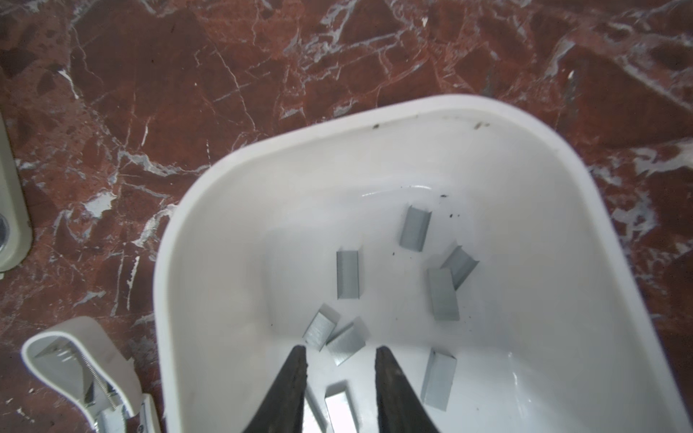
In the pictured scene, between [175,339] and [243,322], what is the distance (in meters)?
0.043

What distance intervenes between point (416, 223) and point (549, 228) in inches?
2.43

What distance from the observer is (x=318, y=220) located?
152 millimetres

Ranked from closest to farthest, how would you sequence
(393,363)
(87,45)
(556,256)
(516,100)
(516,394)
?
(393,363) < (556,256) < (516,394) < (516,100) < (87,45)

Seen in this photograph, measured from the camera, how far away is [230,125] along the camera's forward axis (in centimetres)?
16.8

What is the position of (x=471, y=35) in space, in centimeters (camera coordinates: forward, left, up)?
(16.8, -9.3, 11.8)

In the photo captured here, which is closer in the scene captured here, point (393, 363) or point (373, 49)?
point (393, 363)

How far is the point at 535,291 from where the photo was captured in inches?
4.59

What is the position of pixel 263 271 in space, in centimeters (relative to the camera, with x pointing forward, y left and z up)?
(14.7, 4.5, -3.0)

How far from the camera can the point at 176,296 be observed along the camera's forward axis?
91 mm

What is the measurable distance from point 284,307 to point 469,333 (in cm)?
10.8

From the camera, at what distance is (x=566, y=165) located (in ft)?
0.289

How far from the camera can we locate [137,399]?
0.446 feet

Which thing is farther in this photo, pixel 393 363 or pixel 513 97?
pixel 513 97

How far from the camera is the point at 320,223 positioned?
15.1 centimetres

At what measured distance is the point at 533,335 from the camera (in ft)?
0.410

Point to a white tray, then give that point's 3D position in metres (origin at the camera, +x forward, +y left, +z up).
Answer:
[176, 240], at (0.092, 0.060, -0.008)

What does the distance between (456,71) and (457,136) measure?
93mm
